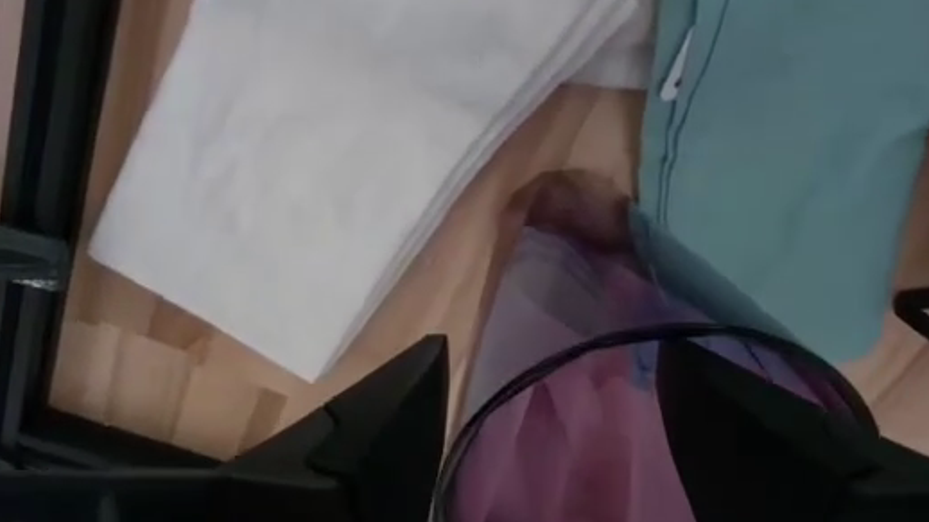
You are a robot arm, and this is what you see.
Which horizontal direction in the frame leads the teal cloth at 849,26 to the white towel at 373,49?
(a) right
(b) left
(b) left
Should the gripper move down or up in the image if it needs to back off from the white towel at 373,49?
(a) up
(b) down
(b) down
